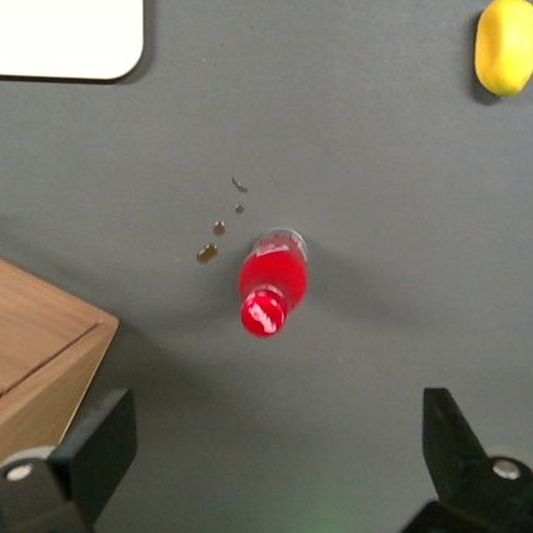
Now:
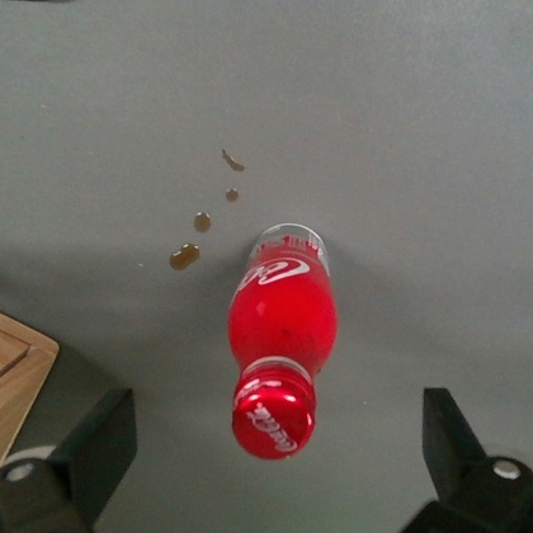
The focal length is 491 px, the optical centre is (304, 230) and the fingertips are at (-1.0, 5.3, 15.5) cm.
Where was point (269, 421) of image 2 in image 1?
[261, 314]
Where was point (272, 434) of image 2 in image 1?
[262, 322]
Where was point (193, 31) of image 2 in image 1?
[211, 100]
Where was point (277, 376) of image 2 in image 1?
[264, 292]
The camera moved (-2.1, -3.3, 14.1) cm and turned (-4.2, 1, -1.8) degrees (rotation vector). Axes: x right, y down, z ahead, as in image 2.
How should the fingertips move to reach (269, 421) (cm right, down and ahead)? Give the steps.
Match in image 1: (261, 314)
Lens distortion: small
Corrected for the turn = (261, 314) rotated by (4.2, -1, 1.8) degrees = (251, 276)
Shift in y = 276 − 421 = -145 px
Pixels from centre = 276 − 230 = 46 px
Depth = (focal length × move down − pixels from centre × move ahead) ÷ shift = (491 × (-3.3) − 46 × 14.1) ÷ (-145) = (-1620.3 − 648.6) ÷ (-145) = -2268.9 ÷ (-145) = 15.6 cm
Right of the camera = (x − centre x) × depth ÷ focal length = (269 − 304) × 15.6 ÷ 491 = -1.1 cm
Down from the camera = (y − centre y) × depth ÷ focal length = (421 − 230) × 15.6 ÷ 491 = 6.1 cm
Offset = (right, down, depth) − fingertips = (-1.1, 6.1, 15.6) − (-1.0, 5.3, 15.5) = (-0.1, 0.8, 0.1) cm
Is that point where the fingertips would close? yes
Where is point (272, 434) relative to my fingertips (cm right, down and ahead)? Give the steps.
Match in image 1: (262, 322)
Lens distortion: small
Corrected for the turn = (262, 322) rotated by (4.2, -1, 1.8) degrees = (252, 284)
Shift in y = 284 − 434 = -150 px
Pixels from centre = 284 − 230 = 54 px
Depth = (focal length × move down − pixels from centre × move ahead) ÷ shift = (491 × (-3.3) − 54 × 14.1) ÷ (-150) = (-1620.3 − 761.4) ÷ (-150) = -2381.7 ÷ (-150) = 15.9 cm
Right of the camera = (x − centre x) × depth ÷ focal length = (272 − 304) × 15.9 ÷ 491 = -1.0 cm
Down from the camera = (y − centre y) × depth ÷ focal length = (434 − 230) × 15.9 ÷ 491 = 6.6 cm
Offset = (right, down, depth) − fingertips = (-1.0, 6.6, 15.9) − (-1.0, 5.3, 15.5) = (0.0, 1.3, 0.4) cm
Is that point where the fingertips would close? maybe
